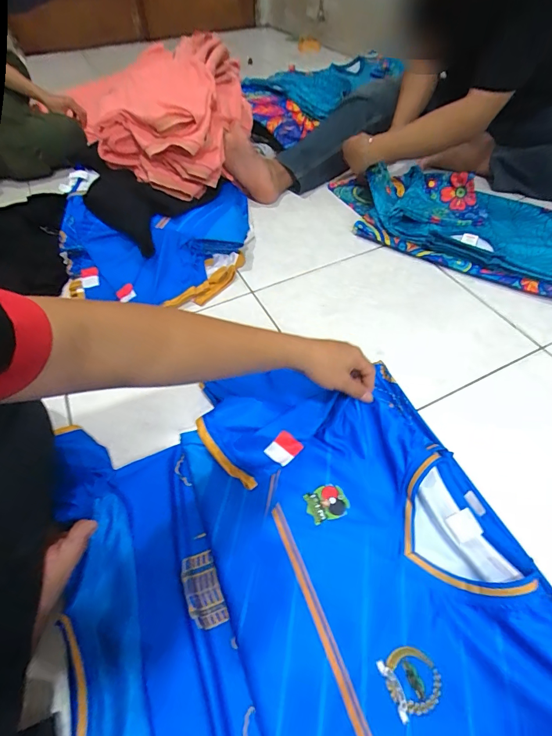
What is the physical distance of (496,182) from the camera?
3.585 ft

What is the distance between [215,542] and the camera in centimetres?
49.8

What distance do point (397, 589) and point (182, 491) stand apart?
1.006ft

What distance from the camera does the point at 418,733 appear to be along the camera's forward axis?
36.5cm

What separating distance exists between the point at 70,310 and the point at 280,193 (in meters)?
0.89

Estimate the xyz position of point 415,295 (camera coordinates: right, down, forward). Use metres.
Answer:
(0.290, -0.152, 0.783)

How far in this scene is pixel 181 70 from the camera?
0.99 metres

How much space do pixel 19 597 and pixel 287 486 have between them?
0.33 metres

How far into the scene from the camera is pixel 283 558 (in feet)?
1.56

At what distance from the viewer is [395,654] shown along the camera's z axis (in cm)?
40.3

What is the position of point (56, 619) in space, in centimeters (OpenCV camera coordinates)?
(-25.0, 28.6, 42.9)

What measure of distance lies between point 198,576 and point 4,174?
1.40 m

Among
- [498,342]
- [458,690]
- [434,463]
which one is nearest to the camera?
[458,690]

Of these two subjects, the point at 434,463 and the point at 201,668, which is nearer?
the point at 201,668

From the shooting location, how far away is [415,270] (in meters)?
0.84

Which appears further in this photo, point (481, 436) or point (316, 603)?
point (481, 436)

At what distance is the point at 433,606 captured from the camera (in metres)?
0.42

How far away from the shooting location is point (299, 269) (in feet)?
2.84

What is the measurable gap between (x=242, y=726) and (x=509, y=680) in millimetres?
271

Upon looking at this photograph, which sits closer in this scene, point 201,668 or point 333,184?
point 201,668

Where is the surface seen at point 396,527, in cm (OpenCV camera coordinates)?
(15.5, 20.5, 48.4)

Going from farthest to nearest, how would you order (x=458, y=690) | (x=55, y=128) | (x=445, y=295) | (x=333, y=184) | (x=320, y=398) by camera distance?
(x=55, y=128) > (x=333, y=184) > (x=445, y=295) > (x=320, y=398) > (x=458, y=690)

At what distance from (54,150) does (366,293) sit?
1.10 meters
